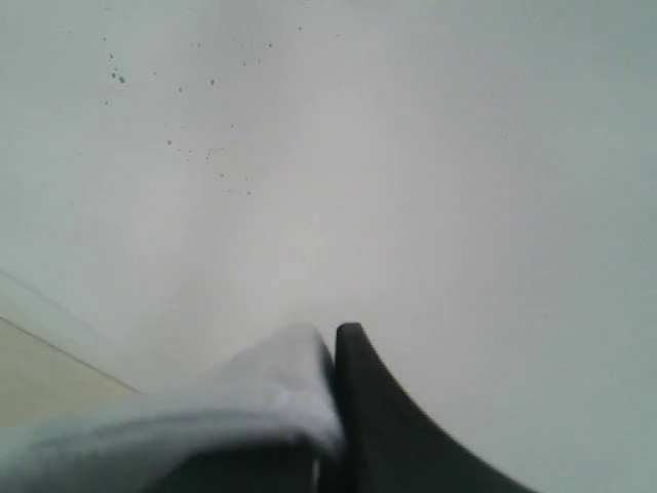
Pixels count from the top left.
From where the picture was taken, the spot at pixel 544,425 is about 43.3 cm away.
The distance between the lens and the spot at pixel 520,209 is 39.4 cm.
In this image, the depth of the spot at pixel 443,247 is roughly 42.1 cm.
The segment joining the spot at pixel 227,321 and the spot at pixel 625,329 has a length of 34.9 cm.
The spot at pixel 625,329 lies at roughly 39.3 cm from the camera.
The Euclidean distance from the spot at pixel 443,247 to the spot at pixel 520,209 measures 6.7 cm.
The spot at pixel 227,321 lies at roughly 50.6 cm from the camera.
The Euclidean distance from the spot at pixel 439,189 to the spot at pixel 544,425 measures 22.1 cm.
